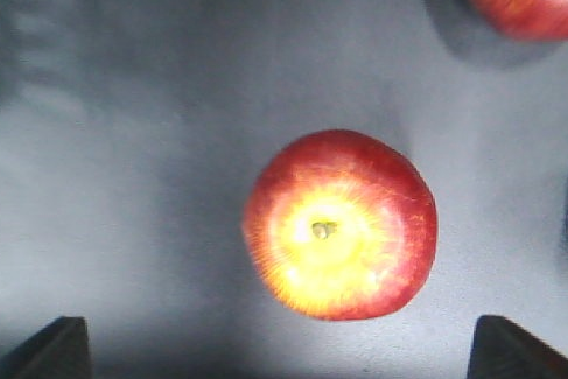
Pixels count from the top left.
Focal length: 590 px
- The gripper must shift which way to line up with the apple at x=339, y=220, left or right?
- Right
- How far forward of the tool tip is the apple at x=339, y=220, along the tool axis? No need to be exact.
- 9cm
